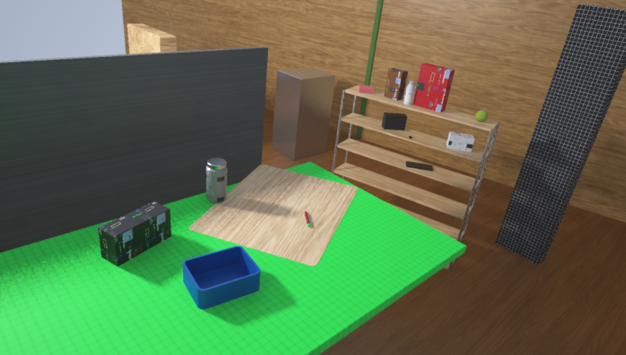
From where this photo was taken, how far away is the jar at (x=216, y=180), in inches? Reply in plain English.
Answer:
Estimated at 52.6 inches.
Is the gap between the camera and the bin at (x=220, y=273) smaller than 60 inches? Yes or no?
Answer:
Yes
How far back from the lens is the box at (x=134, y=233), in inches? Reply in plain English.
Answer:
The box at (x=134, y=233) sits about 42.5 inches away.
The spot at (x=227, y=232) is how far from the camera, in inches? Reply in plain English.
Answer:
It's 49.0 inches away.
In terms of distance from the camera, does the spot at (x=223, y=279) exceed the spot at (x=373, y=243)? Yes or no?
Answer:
No
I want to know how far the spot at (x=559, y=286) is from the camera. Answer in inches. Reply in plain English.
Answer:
Somewhere near 99.8 inches.
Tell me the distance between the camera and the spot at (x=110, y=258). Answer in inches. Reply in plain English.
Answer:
Estimated at 42.2 inches.
